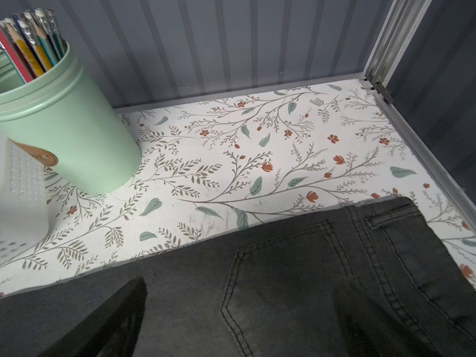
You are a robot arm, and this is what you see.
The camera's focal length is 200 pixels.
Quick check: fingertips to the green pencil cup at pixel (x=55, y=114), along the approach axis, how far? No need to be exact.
Roughly 15cm.

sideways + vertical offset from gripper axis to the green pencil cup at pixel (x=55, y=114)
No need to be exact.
Left: 20cm; up: 5cm.

